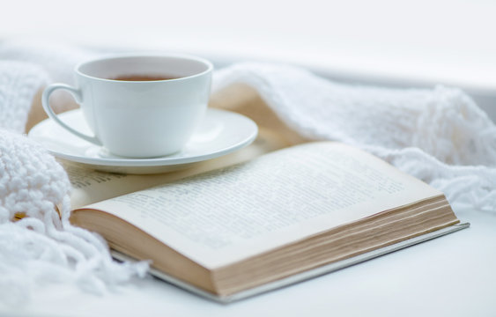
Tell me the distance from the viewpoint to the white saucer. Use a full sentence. The white saucer sits 62.6 cm from the camera.
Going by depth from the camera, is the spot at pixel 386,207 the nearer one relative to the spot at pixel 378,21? Yep.
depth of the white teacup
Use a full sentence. Measured from the camera, the white teacup is 59.0 cm away.
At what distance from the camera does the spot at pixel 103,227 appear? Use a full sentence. Looking through the camera, the spot at pixel 103,227 is about 53.4 cm away.
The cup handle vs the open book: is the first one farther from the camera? Yep.
